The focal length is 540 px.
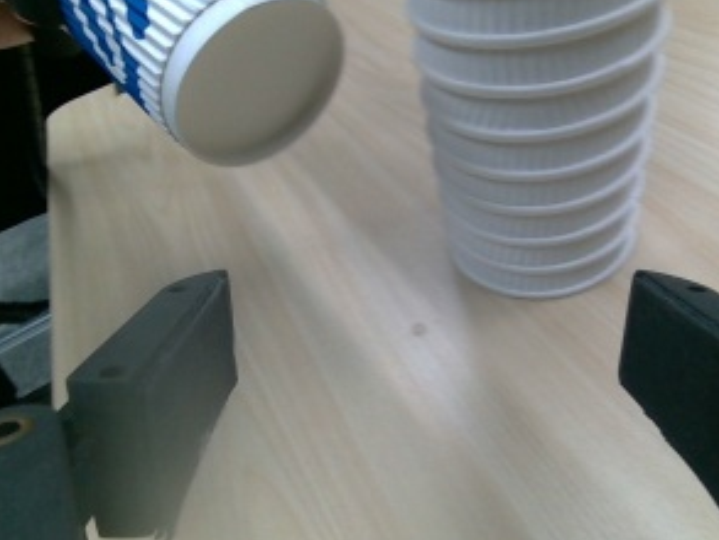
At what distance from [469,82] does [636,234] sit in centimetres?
11.5

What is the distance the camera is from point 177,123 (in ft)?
0.46

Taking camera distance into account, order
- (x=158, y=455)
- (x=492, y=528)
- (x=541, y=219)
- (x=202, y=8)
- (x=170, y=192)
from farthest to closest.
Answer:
(x=170, y=192), (x=541, y=219), (x=492, y=528), (x=202, y=8), (x=158, y=455)

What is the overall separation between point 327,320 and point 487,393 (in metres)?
0.08

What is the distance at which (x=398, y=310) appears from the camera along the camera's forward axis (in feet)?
0.73

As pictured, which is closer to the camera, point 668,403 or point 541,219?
point 668,403

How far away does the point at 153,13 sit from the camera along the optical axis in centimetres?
13.1

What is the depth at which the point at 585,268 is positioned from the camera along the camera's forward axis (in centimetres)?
19.9

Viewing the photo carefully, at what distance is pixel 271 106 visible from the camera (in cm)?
15.2

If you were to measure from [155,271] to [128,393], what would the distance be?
234 mm

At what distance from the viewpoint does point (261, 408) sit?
8.18 inches

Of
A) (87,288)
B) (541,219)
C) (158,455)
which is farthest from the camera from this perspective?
(87,288)

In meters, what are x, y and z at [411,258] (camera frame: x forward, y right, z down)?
(0.243, 0.024, -0.005)

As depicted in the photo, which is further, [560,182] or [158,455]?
[560,182]

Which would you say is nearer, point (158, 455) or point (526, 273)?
point (158, 455)

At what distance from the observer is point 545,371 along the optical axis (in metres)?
0.19

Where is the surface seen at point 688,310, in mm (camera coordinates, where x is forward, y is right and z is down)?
(80, 50, 6)

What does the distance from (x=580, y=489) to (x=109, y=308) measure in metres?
0.23

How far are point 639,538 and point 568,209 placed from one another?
0.10m

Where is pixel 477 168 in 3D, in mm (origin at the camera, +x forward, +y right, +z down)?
(175, 39, -34)

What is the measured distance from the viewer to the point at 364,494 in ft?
0.57

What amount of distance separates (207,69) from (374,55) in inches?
11.40

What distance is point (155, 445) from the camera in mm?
69
